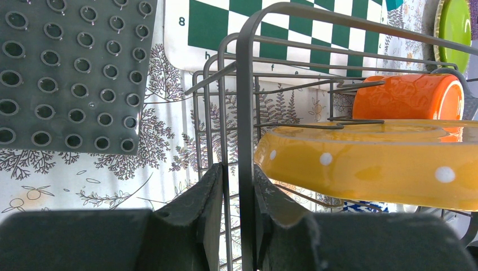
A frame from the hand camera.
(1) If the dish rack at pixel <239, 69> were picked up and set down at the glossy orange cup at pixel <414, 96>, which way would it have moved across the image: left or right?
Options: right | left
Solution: right
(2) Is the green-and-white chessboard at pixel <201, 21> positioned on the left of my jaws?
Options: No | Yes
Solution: Yes
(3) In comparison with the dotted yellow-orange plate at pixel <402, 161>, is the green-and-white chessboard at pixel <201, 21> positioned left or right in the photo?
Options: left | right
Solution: left
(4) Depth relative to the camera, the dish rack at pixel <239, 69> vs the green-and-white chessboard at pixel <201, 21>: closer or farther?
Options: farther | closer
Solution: closer
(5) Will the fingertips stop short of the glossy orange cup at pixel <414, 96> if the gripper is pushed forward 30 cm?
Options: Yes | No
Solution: No
